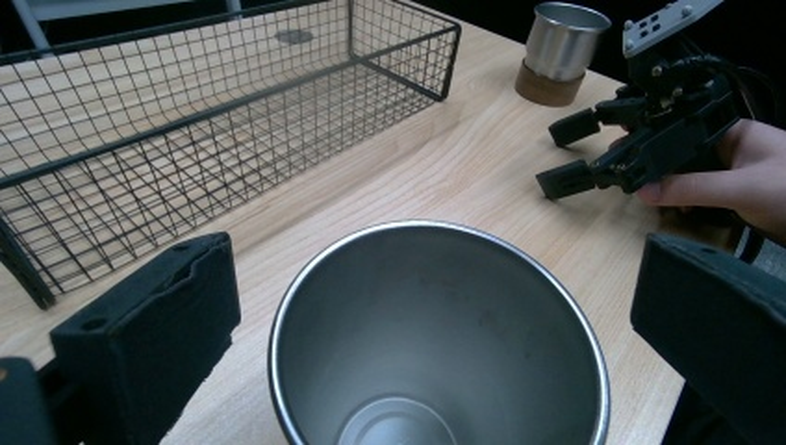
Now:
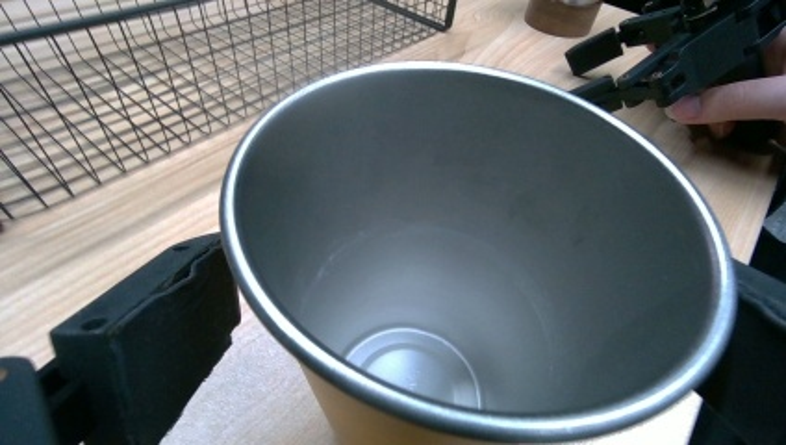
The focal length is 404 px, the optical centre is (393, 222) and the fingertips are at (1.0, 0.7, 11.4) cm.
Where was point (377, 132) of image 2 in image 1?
[374, 266]
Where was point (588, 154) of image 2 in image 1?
[531, 294]
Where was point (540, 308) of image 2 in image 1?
[502, 398]
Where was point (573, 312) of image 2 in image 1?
[524, 408]
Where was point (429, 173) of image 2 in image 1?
[415, 289]
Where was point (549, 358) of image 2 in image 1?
[508, 441]
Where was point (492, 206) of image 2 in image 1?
[465, 314]
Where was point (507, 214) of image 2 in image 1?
[477, 322]
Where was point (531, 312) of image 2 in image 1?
[496, 399]
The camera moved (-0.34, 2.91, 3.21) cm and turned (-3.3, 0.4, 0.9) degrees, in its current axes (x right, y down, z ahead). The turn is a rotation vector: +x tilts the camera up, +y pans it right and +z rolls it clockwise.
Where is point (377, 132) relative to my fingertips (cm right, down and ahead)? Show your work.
In image 1: (374, 266)
Lens distortion: small
Without the rotation = (374, 266) rotated by (3.3, -0.4, -0.9) degrees = (372, 243)
Disparity in y = 243 - 132 = 111 px
Pixels from centre = 243 - 222 = 21 px
Depth = (focal length · move down - pixels from centre · move ahead) / disparity = (404 · 2.91 - 21 · 3.21) / 111 = (1175.64 - 67.41) / 111 = 1108.23 / 111 = 10.0 cm
Right of the camera = (x - centre x) · depth / focal length = (377 - 393) · 10.0 / 404 = -0.4 cm
Down from the camera = (y - centre y) · depth / focal length = (132 - 222) · 10.0 / 404 = -2.2 cm
Offset = (right, down, depth) - fingertips = (-0.4, -2.2, 10.0) - (1.0, 0.7, 11.4) = (-1.4, -2.9, -1.4) cm
Between the fingers? no
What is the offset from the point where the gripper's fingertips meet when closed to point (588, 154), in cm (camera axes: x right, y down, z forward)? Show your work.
In image 1: (531, 294)
Lens distortion: small
Without the rotation = (531, 294) rotated by (3.3, -0.4, -0.9) degrees = (528, 268)
Disparity in y = 268 - 154 = 114 px
Pixels from centre = 268 - 222 = 46 px
Depth = (focal length · move down - pixels from centre · move ahead) / disparity = (404 · 2.91 - 46 · 3.21) / 114 = (1175.64 - 147.66) / 114 = 1027.98 / 114 = 9.0 cm
Right of the camera = (x - centre x) · depth / focal length = (588 - 393) · 9.0 / 404 = 4.3 cm
Down from the camera = (y - centre y) · depth / focal length = (154 - 222) · 9.0 / 404 = -1.5 cm
Offset = (right, down, depth) - fingertips = (4.3, -1.5, 9.0) - (1.0, 0.7, 11.4) = (3.3, -2.2, -2.4) cm
Between the fingers? no
